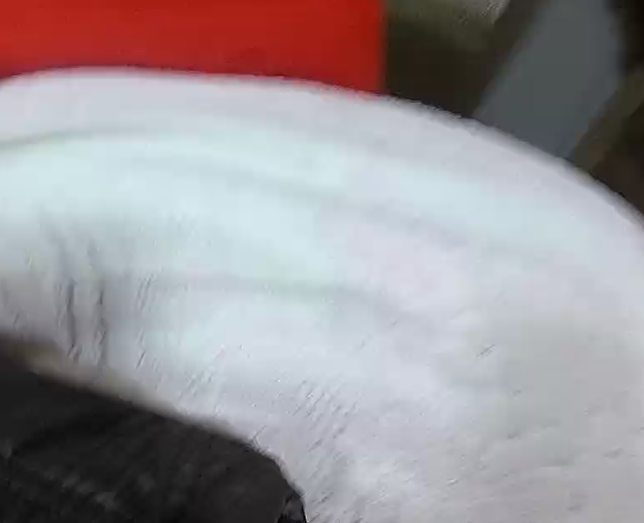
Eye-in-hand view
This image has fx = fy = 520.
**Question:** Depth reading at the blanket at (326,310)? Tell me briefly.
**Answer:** Looks like 19 cm.

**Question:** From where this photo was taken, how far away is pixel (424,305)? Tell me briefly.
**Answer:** Close to 21 cm.

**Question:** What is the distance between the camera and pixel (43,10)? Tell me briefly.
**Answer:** 28 cm.

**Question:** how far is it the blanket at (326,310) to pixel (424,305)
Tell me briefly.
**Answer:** About 4 cm.

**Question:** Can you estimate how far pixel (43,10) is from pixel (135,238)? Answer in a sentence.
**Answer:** I'd say 21 cm.

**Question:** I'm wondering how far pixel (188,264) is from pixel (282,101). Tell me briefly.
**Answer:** Around 14 cm.

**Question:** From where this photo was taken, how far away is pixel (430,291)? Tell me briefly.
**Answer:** Roughly 21 cm from the viewpoint.

